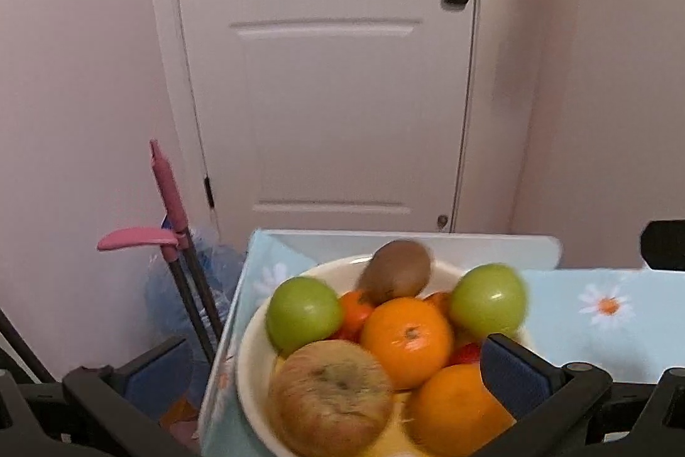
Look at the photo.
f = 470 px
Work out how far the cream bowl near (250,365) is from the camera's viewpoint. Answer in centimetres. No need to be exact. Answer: It's 30cm away.
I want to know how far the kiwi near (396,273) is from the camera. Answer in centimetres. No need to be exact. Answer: The kiwi near (396,273) sits about 32cm away.
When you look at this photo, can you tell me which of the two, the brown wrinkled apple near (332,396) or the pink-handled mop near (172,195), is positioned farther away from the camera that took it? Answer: The pink-handled mop is more distant.
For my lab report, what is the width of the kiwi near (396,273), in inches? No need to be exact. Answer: Probably around 2in.
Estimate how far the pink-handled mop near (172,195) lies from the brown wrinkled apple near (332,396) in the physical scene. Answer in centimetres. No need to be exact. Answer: I get 34cm.
